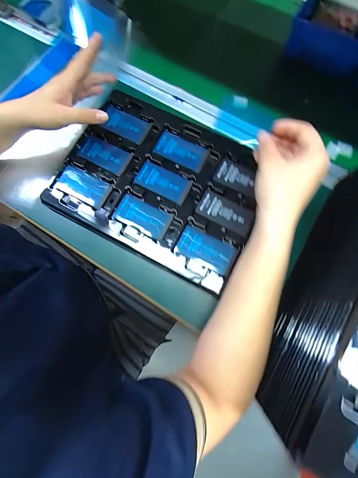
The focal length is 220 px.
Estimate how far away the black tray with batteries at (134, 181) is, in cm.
35.7
